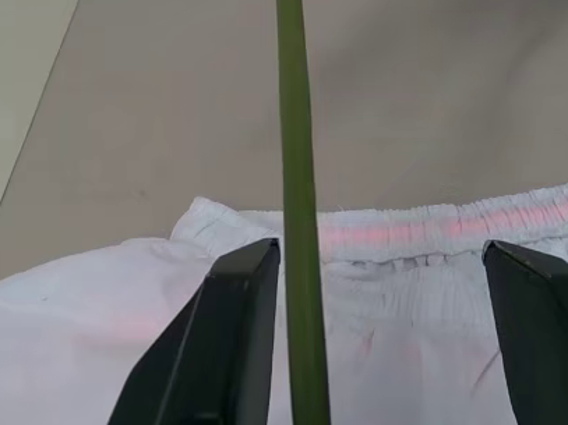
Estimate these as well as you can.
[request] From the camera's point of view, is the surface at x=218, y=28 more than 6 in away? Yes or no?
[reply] Yes
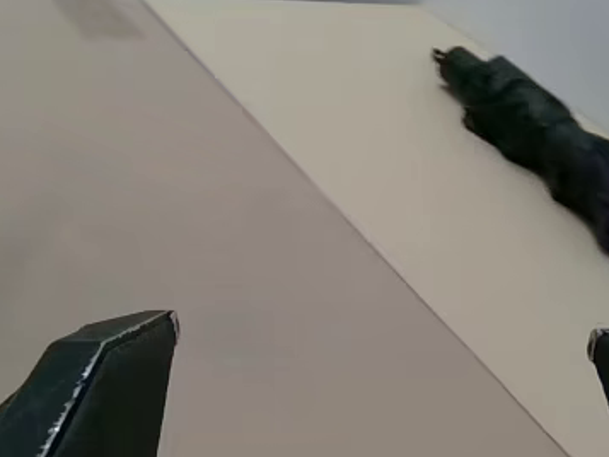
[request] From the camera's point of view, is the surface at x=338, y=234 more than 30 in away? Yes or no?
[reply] No
